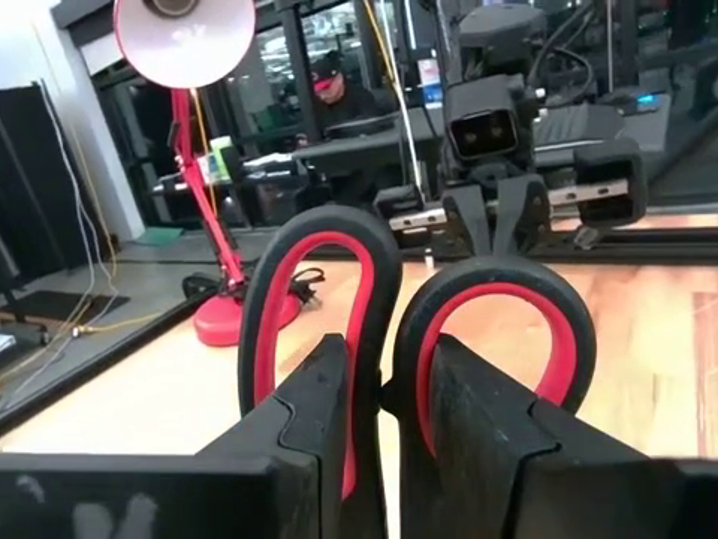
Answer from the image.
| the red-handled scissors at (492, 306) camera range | 22.7 in |
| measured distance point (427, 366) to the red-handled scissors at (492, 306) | 19.6 in |
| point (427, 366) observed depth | 3.9 in |
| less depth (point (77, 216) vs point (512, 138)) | point (512, 138) |
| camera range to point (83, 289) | 159.5 in |
